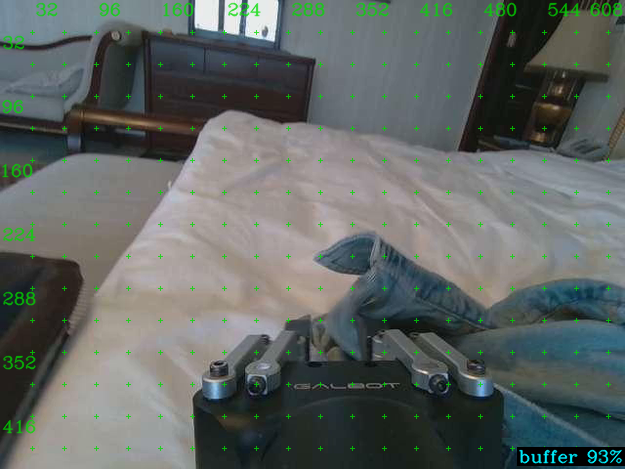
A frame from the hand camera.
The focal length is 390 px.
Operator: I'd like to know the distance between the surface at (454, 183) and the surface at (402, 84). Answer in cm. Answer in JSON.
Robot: {"value_cm": 270.4}
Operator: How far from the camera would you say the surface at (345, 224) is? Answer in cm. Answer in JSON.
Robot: {"value_cm": 55.4}
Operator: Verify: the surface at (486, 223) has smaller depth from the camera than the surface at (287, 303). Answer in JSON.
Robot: {"value": false}
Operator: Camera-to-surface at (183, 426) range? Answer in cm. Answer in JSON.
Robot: {"value_cm": 21.9}
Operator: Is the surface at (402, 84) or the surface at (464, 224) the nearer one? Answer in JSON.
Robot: {"value": "surface at (464, 224)"}
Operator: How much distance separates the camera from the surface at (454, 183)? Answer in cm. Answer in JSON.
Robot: {"value_cm": 100.9}
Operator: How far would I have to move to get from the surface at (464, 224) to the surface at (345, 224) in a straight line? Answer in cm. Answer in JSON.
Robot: {"value_cm": 24.2}
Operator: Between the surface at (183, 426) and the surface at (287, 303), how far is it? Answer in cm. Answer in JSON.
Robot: {"value_cm": 17.1}
